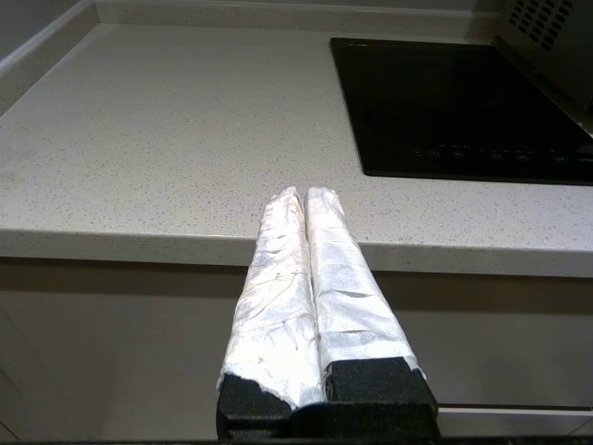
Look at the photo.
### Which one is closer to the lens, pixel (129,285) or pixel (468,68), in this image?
Pixel (129,285)

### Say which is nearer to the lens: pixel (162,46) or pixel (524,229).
Pixel (524,229)

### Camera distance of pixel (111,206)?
38.7 cm

